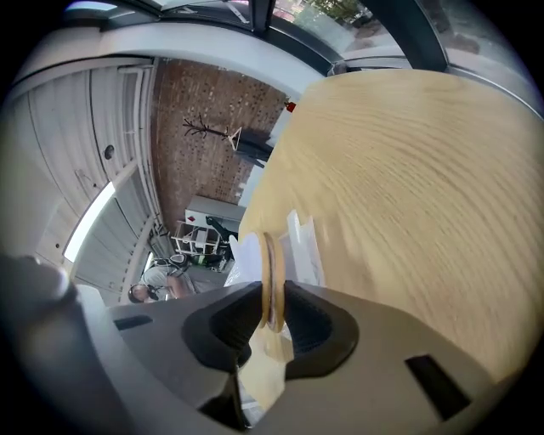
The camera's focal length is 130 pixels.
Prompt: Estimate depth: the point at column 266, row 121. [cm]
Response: It's roughly 188.8 cm from the lens.

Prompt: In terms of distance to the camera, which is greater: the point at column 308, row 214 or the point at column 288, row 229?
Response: Farther: the point at column 288, row 229

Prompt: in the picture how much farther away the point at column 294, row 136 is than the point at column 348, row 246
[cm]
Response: Roughly 14.9 cm farther from the camera.

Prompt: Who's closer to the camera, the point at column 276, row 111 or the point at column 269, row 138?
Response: The nearer one is the point at column 276, row 111.

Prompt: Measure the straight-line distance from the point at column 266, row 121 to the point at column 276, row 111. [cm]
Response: approx 24.4 cm

